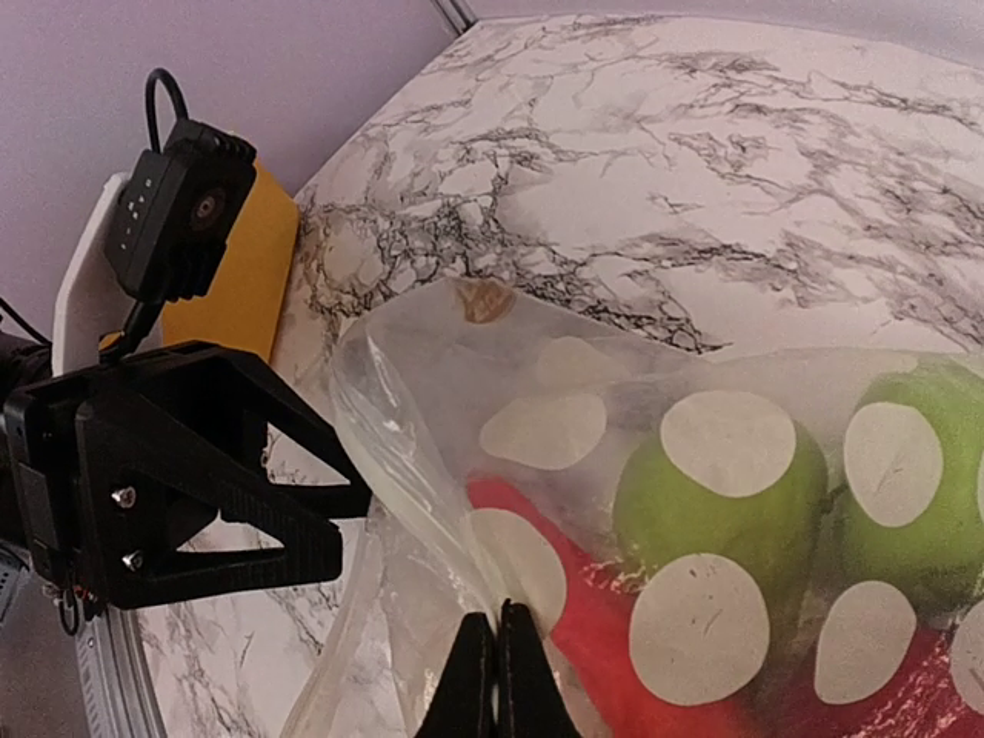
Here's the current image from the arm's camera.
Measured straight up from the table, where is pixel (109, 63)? ~27.2 cm
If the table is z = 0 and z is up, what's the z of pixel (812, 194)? ~0.0 cm
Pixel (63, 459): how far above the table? ~17.1 cm
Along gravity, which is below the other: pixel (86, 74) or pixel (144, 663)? pixel (144, 663)
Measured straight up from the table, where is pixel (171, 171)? ~19.0 cm
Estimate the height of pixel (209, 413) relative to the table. ~12.4 cm
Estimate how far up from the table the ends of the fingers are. ~11.7 cm
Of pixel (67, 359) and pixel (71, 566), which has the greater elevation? pixel (67, 359)
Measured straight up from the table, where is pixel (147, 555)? ~13.8 cm
